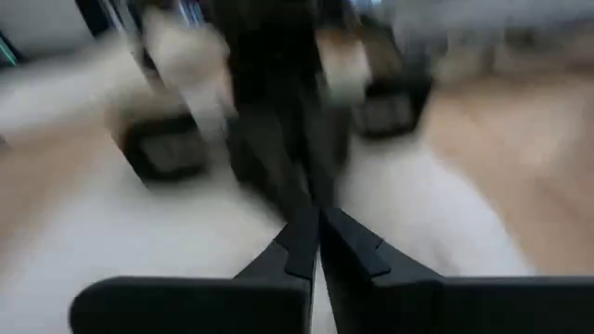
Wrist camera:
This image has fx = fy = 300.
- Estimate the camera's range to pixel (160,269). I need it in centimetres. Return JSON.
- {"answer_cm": 18.3}
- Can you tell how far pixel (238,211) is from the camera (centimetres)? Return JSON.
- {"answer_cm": 21.5}
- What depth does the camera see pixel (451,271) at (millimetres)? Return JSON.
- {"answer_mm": 157}
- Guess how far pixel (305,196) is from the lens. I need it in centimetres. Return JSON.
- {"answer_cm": 17.4}
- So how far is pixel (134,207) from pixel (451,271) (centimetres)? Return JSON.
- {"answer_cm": 22.7}
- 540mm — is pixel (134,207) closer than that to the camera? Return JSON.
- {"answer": true}
